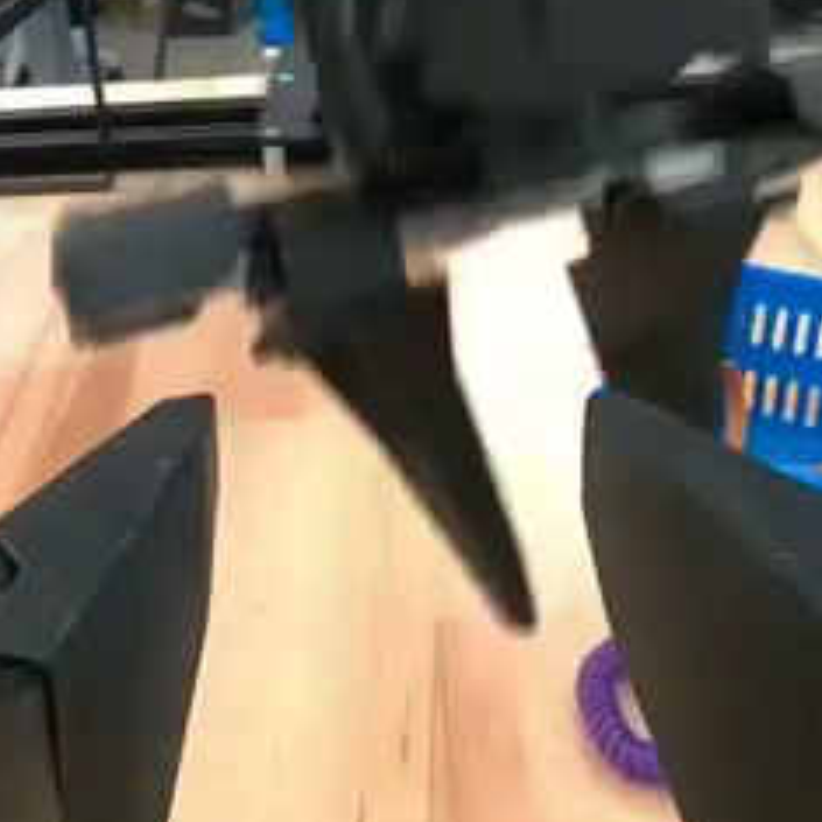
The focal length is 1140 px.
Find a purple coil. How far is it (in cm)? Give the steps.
Position in the image: (599, 729)
Edges: (589, 655), (637, 783)
Apparent size = √((637 − 589)² + (783 − 655)²) = 137 px
Real size ≈ 3.6 cm
Depth = focal length × real size ÷ apparent size = 1140 × 3.6 ÷ 137 = 30.0 cm
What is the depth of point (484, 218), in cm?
22.9
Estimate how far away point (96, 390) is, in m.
0.457
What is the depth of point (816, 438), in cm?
38.5
